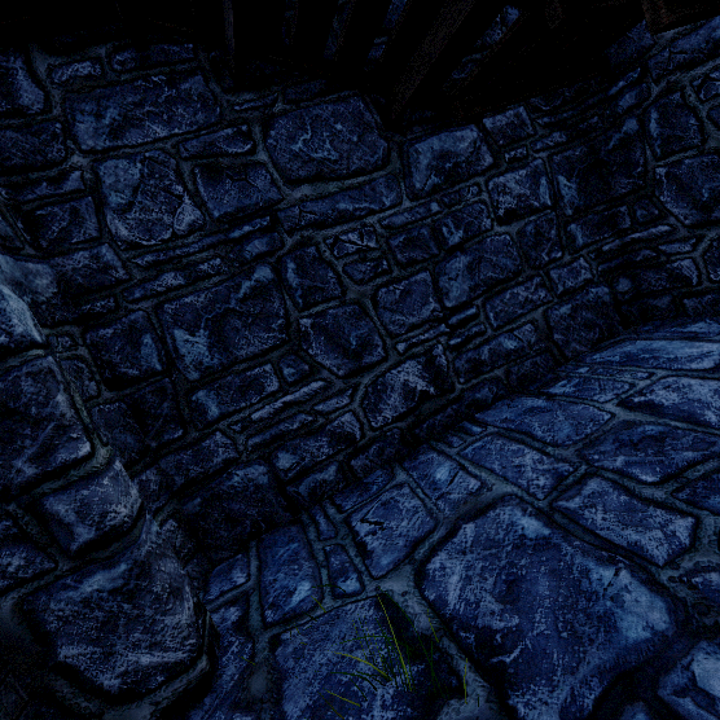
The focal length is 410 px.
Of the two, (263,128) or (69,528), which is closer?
(69,528)

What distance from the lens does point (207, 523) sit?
4025mm

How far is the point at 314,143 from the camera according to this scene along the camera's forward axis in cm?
409

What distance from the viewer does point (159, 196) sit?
3.78 meters

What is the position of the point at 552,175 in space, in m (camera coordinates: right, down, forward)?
(2.34, -2.25, 4.83)

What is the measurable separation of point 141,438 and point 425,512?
252 cm

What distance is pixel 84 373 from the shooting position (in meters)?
3.43

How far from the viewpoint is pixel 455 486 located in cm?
358

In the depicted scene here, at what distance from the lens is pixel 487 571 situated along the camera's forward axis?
8.38 ft

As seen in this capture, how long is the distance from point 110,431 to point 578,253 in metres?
5.33

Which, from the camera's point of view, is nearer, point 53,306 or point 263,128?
point 53,306

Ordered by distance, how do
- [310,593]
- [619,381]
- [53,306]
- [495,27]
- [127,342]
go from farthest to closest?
[495,27]
[619,381]
[127,342]
[53,306]
[310,593]

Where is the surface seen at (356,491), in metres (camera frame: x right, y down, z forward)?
(-0.02, 1.32, 4.26)

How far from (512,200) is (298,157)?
2.49m

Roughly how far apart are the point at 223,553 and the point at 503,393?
3.40 meters

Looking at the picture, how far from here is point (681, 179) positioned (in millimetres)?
4177

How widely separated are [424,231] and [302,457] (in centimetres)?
273

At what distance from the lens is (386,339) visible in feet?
14.5

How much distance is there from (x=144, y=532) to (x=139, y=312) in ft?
6.57

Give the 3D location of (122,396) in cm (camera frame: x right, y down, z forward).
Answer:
(-205, 31, 372)

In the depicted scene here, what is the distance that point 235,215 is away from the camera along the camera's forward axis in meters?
3.95

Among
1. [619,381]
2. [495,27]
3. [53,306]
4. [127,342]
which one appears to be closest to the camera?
[53,306]

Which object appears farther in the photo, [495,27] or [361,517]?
[495,27]
